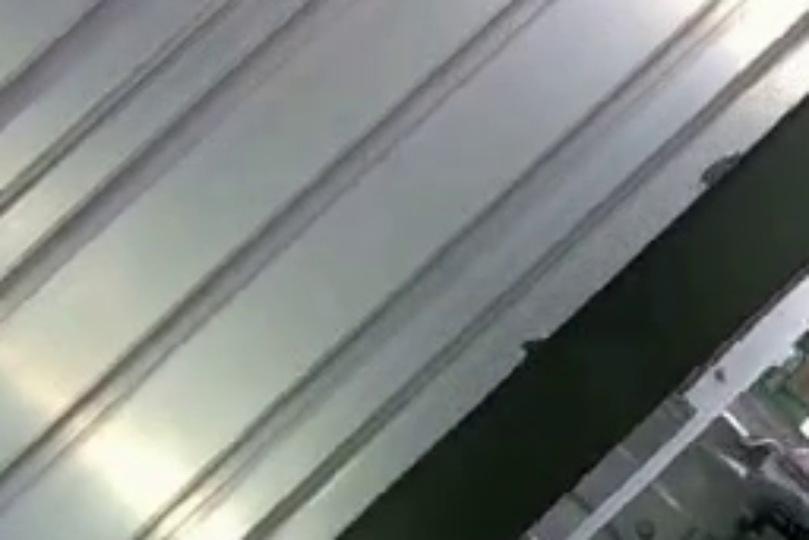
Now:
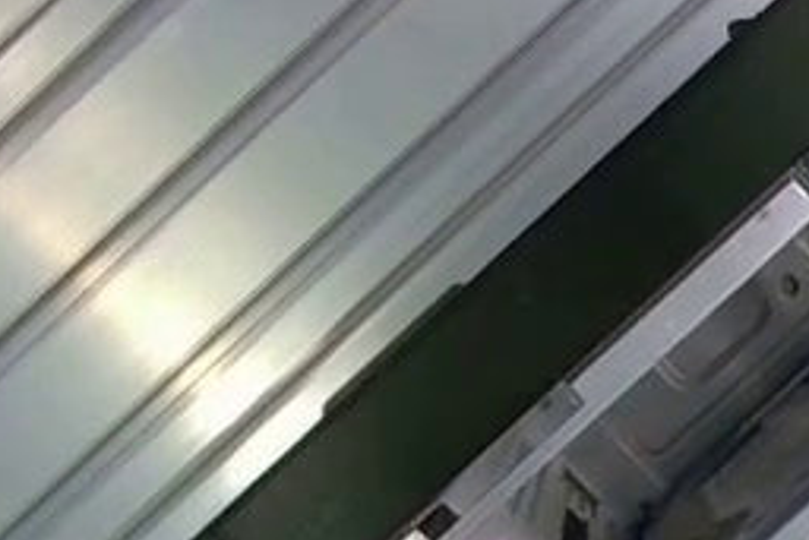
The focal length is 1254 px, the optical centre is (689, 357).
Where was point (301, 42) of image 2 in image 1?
[176, 303]
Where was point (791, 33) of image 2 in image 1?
[523, 408]
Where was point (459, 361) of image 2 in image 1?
out of view
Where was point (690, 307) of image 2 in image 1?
out of view
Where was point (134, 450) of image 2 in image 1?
out of view
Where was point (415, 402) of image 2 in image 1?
out of view
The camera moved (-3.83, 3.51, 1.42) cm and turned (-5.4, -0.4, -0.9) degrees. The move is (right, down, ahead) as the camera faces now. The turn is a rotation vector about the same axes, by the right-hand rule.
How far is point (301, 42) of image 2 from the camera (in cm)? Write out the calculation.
In image 1: (176, 303)
Lens distortion: small
With the camera's turn undone = (176, 303) rotated by (5.4, 0.4, 0.9) degrees = (184, 176)
Parallax in y = 176 - 42 = 134 px
Pixels from centre = 176 - 357 = -181 px
Depth = (focal length * move down - pixels from centre * move ahead) / parallax = (1254 * 3.51 - (-181) * 1.42) / 134 = (4401.54 - (-257.02)) / 134 = 4658.56 / 134 = 34.8 cm
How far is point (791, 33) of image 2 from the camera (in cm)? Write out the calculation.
In image 1: (523, 408)
Lens distortion: small
With the camera's turn undone = (523, 408) rotated by (5.4, 0.4, 0.9) degrees = (532, 287)
Parallax in x = 532 - 791 = -259 px
Pixels from centre = 532 - 689 = -157 px
Depth = (focal length * move right - pixels from centre * move ahead) / parallax = (1254 * (-3.83) - (-157) * 1.42) / (-259) = (-4802.82 - (-222.94)) / (-259) = -4579.88 / (-259) = 17.7 cm
